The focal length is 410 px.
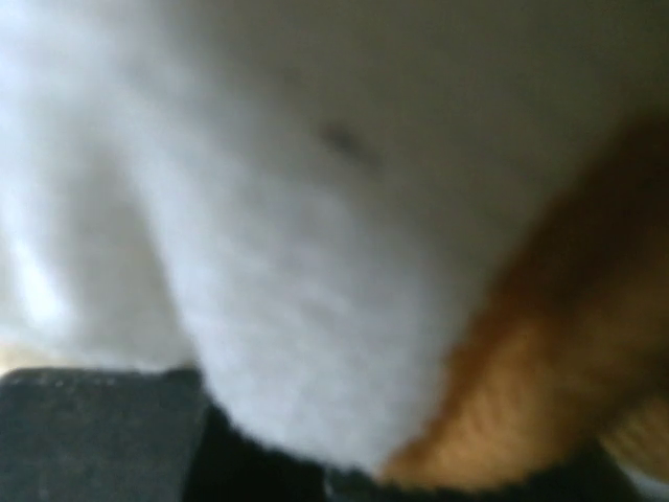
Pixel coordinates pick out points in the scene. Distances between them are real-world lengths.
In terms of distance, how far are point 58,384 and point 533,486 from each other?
0.125 ft

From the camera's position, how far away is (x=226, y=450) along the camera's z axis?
39mm

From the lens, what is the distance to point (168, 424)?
0.103 feet

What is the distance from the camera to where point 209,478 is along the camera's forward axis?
0.035 m

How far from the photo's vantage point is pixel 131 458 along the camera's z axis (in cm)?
3.0

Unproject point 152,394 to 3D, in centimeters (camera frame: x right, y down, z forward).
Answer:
(-1.5, 1.2, 3.3)

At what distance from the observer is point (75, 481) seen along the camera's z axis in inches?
1.14

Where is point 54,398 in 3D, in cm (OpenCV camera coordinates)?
(-2.3, 1.2, 3.3)

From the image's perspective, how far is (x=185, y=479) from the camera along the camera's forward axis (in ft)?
0.098

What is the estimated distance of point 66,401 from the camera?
0.107 ft

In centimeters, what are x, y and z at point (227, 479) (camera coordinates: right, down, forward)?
(-1.1, 2.2, 3.9)

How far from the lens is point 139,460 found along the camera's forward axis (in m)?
0.030

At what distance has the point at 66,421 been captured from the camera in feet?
0.103

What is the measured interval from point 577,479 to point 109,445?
34 millimetres
